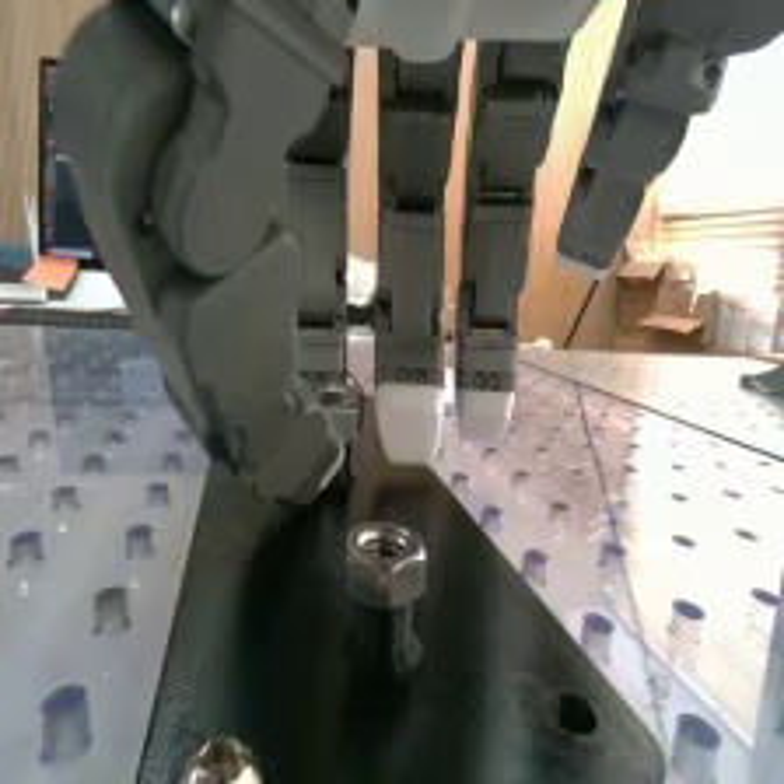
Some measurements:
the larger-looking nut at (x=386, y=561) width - 1.2 cm.
